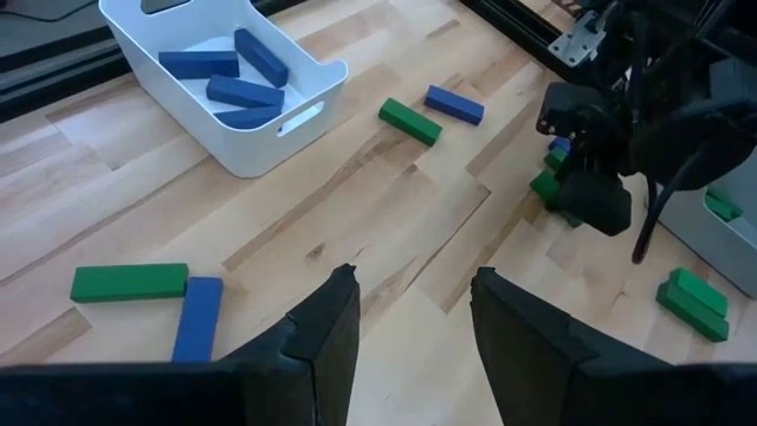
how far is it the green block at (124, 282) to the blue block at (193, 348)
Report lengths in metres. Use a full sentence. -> The vector from the green block at (124, 282) to the blue block at (193, 348) has a length of 0.074 m.
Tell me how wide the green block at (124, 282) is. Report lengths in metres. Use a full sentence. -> Measured across, the green block at (124, 282) comes to 0.026 m.
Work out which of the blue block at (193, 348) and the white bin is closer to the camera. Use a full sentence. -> When the blue block at (193, 348) and the white bin are compared by distance to the camera, the closer is the blue block.
